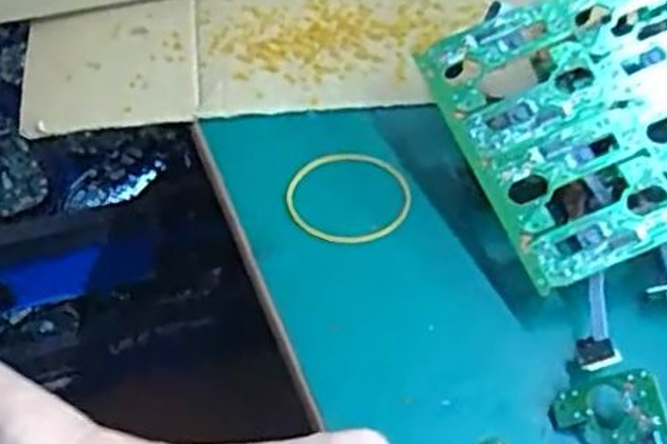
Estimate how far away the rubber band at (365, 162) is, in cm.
40.0
